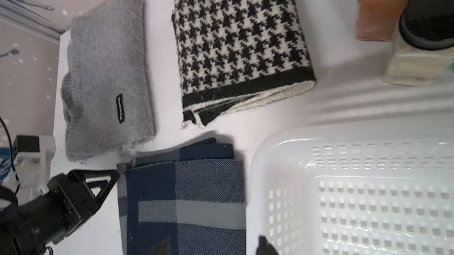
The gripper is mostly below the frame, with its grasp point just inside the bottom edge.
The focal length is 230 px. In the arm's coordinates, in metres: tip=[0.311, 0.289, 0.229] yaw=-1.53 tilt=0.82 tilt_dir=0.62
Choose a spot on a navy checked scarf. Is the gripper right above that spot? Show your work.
Navy checked scarf: pixel (180, 188)
Going straight down, the gripper lands at: (290, 208)
Error right in the image ≈ -0.168 m
Error up in the image ≈ 0.010 m
Image right, in the arm's axes = (cos(yaw), sin(yaw)) = (cos(-1.53), sin(-1.53)) = (0.041, -0.999)
Image up, in the arm's axes = (-sin(yaw), cos(yaw)) = (0.999, 0.041)
Move = error right * image right + error up * image up = -0.168 * (0.041, -0.999) + 0.010 * (0.999, 0.041) = (0.003, 0.168) m
New position = tip + move = (0.311, 0.289) + (0.003, 0.168) = (0.314, 0.457) m
Length of the move = sqrt(0.003^2 + 0.168^2) = 0.168 m
Lined up (within 0.02 m)? 0.168 >= 0.02, so no
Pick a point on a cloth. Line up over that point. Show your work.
Cloth: pixel (105, 95)
Going straight down, the gripper lands at: (290, 208)
Error right in the image ≈ -0.330 m
Error up in the image ≈ 0.166 m
Image right, in the arm's axes = (cos(yaw), sin(yaw)) = (cos(-1.53), sin(-1.53)) = (0.041, -0.999)
Image up, in the arm's axes = (-sin(yaw), cos(yaw)) = (0.999, 0.041)
Move = error right * image right + error up * image up = -0.330 * (0.041, -0.999) + 0.166 * (0.999, 0.041) = (0.152, 0.336) m
New position = tip + move = (0.311, 0.289) + (0.152, 0.336) = (0.463, 0.625) m
Length of the move = sqrt(0.152^2 + 0.336^2) = 0.369 m
Lined up before moving (within 0.02 m)? 0.369 >= 0.02, so no
